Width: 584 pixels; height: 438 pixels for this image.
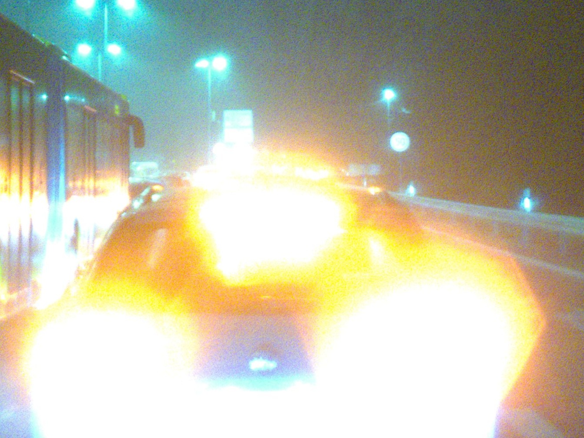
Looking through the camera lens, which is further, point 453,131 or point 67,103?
point 453,131

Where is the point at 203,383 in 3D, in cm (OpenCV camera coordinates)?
(-30, 56, 514)

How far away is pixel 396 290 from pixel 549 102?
55056 millimetres

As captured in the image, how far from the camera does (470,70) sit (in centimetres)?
7606

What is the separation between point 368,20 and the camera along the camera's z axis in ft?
17.1

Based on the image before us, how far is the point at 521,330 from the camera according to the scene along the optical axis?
49.0ft

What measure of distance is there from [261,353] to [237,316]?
0.50 ft

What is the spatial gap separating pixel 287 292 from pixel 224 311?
0.23 m

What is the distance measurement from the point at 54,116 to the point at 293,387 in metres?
10.3

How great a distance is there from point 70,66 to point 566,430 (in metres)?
8.46

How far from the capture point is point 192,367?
16.8 feet

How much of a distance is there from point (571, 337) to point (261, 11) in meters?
10.0

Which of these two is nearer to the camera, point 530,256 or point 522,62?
point 530,256

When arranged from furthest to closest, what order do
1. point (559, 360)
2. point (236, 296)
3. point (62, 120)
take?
point (62, 120) > point (559, 360) > point (236, 296)

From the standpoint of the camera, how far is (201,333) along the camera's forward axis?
17.1 ft

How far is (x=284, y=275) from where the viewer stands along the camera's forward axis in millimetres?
5220

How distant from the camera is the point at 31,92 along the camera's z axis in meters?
13.3

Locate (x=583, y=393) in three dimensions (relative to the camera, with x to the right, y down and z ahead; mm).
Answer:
(2105, 1250, 10884)

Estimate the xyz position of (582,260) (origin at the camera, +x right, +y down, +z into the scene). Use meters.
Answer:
(5.10, 0.73, 26.45)

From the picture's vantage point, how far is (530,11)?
5283 cm

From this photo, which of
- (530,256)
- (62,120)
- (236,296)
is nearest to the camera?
(236,296)

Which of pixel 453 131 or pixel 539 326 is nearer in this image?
pixel 539 326

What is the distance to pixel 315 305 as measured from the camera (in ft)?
16.8
